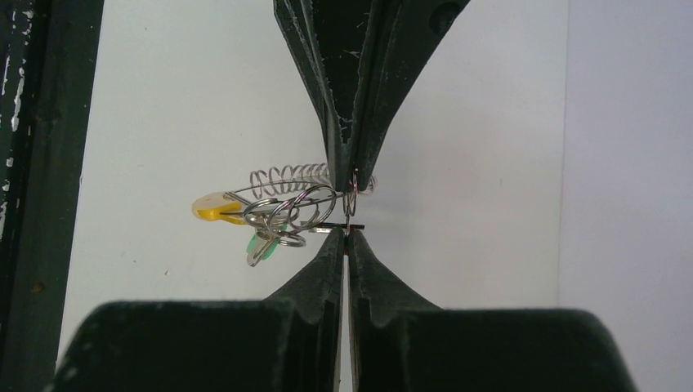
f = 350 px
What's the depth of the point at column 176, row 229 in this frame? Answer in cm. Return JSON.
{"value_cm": 31.1}
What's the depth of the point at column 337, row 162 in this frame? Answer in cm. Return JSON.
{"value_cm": 12.8}
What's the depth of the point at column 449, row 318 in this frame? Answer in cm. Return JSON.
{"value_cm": 3.3}
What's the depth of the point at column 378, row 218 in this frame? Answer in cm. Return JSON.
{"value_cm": 42.5}
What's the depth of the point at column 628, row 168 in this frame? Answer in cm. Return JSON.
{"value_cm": 55.3}
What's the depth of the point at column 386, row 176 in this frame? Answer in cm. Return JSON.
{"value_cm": 43.3}
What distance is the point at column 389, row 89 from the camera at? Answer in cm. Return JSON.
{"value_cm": 10.7}
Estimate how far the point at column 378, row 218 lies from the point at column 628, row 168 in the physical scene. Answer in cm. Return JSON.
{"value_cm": 43.3}
